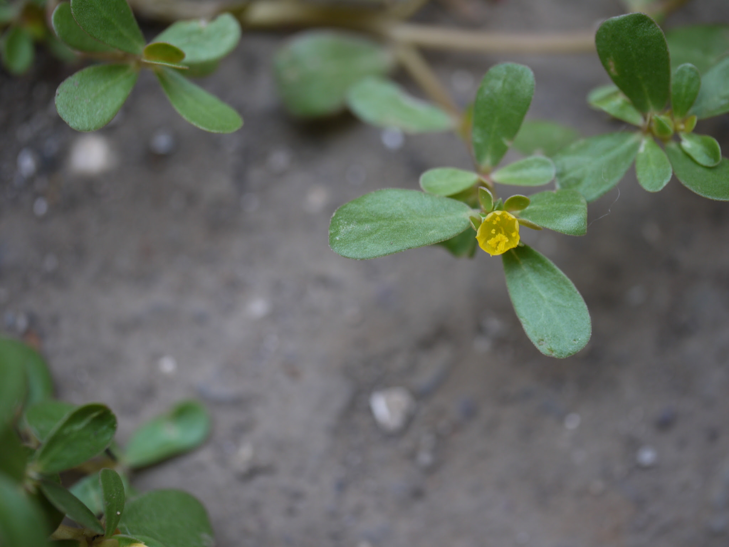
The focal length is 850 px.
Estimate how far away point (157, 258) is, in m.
0.161
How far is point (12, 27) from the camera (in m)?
0.146
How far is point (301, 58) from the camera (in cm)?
16.7
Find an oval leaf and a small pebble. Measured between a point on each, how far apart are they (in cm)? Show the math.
Oval leaf: at (394, 223), depth ≈ 11.5 cm
Small pebble: at (392, 408), depth ≈ 15.8 cm
Difference in the image plane ≈ 3.2 cm
Depth difference = 15.8 - 11.5 = 4.3 cm
Straight-line distance = sqrt(difference in the image plane^2 + depth difference^2) = sqrt(3.2^2 + 4.3^2) = 5.4 cm
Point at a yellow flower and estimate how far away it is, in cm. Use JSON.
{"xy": [498, 233], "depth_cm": 11.6}
